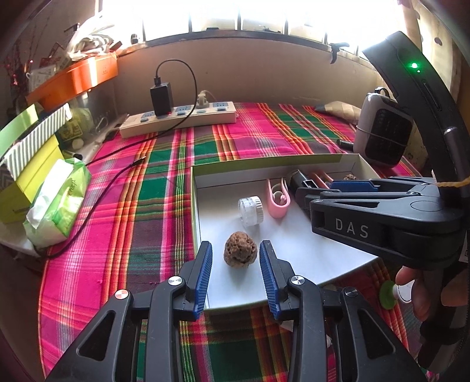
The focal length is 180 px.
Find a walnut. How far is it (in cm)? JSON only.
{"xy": [240, 252], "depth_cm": 13.3}
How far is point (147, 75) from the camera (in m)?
0.387
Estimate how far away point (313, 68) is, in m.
0.418
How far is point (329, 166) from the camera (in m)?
0.227
